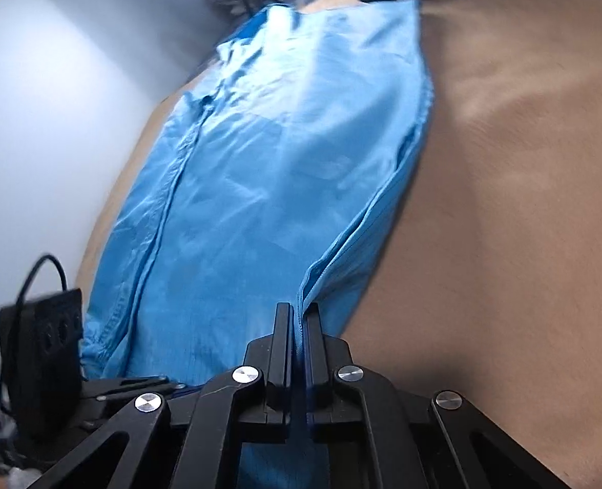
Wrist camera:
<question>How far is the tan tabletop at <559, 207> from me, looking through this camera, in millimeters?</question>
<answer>I'd say 128 millimeters.</answer>
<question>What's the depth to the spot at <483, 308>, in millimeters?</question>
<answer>About 133 millimeters from the camera.</answer>
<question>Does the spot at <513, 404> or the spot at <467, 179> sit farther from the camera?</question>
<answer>The spot at <467, 179>, I'd say.</answer>
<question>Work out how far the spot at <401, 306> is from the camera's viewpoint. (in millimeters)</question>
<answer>Its depth is about 158 millimeters.</answer>
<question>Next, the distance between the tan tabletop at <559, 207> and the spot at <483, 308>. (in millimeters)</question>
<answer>About 71 millimeters apart.</answer>
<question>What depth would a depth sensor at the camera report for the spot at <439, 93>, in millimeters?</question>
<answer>It's 209 millimeters away.</answer>
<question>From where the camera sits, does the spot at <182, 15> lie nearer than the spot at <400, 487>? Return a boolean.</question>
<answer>false</answer>
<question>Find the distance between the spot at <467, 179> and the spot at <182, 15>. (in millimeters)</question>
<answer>Around 1243 millimeters, point to point.</answer>
